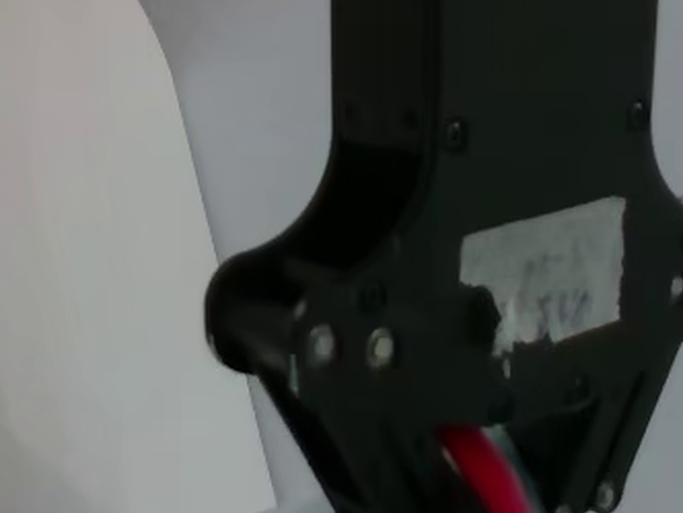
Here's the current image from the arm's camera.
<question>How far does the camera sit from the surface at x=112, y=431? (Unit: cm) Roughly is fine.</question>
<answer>~42 centimetres</answer>
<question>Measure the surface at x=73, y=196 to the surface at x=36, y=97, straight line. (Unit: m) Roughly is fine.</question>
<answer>~0.04 metres</answer>
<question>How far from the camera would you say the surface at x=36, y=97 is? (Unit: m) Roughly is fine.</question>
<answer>~0.47 metres</answer>
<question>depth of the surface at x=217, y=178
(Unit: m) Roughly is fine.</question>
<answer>~0.77 metres</answer>
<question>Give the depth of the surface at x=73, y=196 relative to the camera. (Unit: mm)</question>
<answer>~477 millimetres</answer>
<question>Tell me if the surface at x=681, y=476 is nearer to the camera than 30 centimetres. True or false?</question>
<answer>false</answer>
